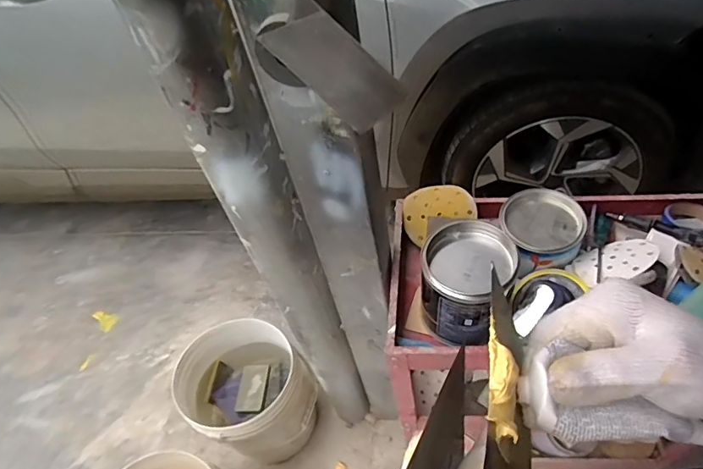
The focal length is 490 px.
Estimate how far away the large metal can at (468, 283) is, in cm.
79.9
